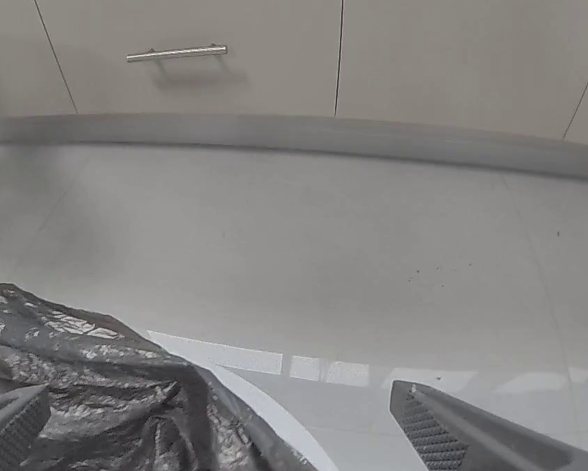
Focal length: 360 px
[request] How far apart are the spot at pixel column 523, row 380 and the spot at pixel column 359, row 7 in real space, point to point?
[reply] 49.2 cm
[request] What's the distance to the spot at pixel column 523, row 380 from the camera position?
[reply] 40.2 cm
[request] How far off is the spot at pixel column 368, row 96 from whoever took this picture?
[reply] 50.3 cm
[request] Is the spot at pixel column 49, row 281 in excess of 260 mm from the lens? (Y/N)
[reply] Y
